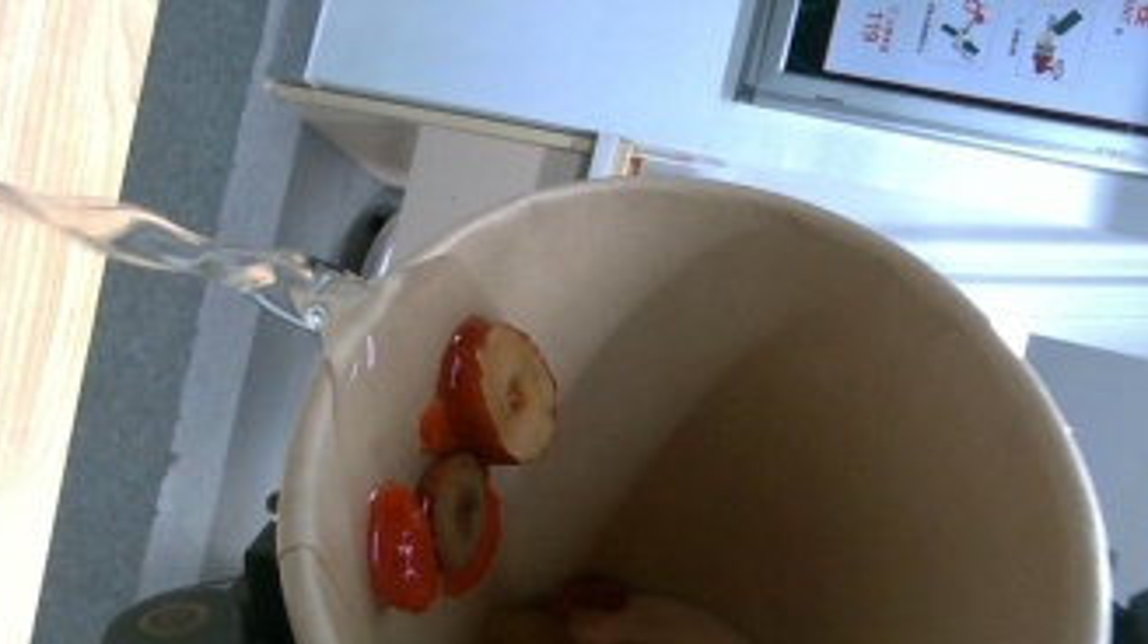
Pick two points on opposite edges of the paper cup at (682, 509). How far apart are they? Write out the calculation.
True size ≈ 7.7 cm
Edges: (281, 509), (1093, 509)
Size in pixels = 1093 − 281 = 812 px
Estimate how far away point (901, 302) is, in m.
0.092
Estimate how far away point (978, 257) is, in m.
1.590
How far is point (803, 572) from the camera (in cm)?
12.8
